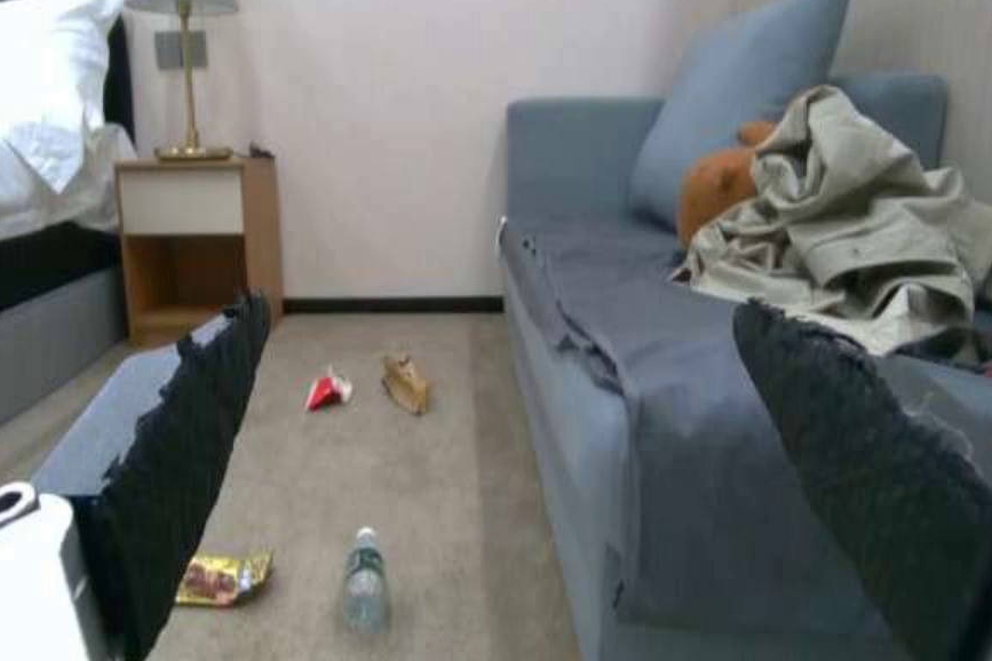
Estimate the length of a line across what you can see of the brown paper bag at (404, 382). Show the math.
Actual size ~ 17.9 cm
Edge pixels: (385, 356), (425, 412)
Size in the image = sqrt((425 - 385)**2 + (412 - 356)**2) = 69 px
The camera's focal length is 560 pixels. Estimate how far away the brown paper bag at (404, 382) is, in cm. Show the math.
Depth = focal length * actual size / size in the image = 560 * 17.9 / 69 = 145.3 cm
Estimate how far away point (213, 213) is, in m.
1.705
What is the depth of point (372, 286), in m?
2.091
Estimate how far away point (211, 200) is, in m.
1.699
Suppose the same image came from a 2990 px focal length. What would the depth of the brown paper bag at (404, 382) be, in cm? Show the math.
Depth = focal length * actual size / size in the image = 2990 * 17.9 / 69 = 775.7 cm
